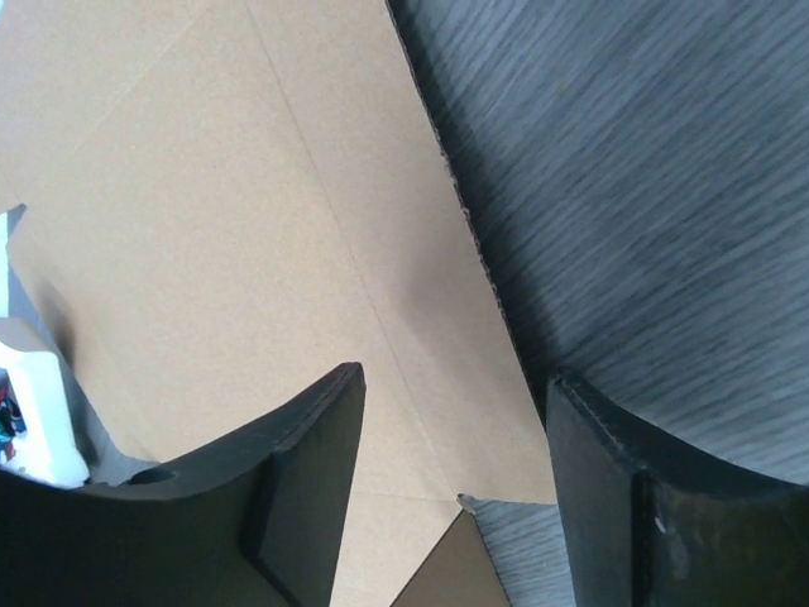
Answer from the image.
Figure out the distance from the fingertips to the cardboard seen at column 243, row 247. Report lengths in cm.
10.8
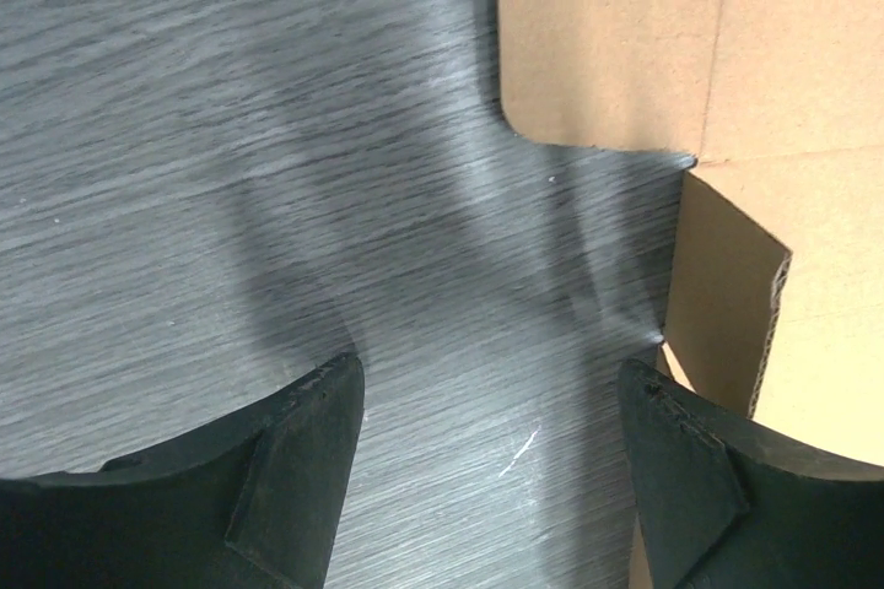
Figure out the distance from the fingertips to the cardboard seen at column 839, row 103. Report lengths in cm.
12.4
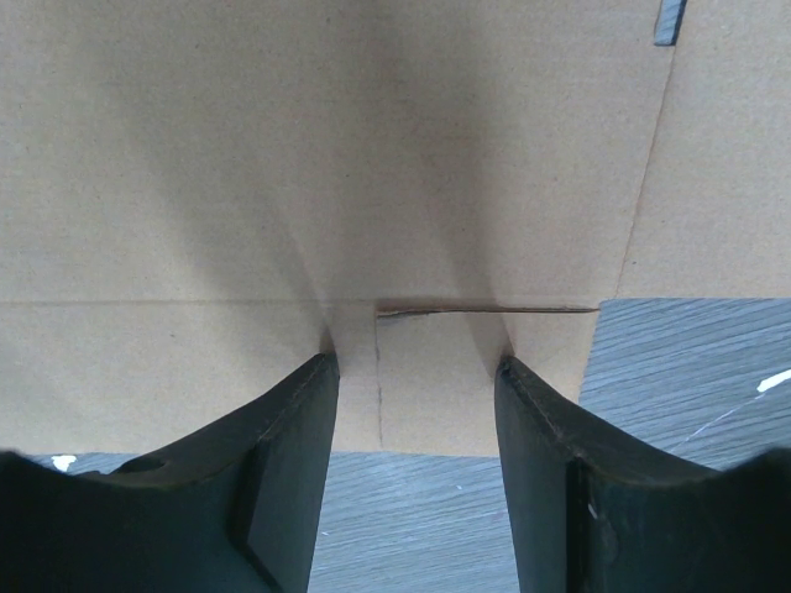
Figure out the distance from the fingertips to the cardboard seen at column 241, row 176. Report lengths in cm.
6.7
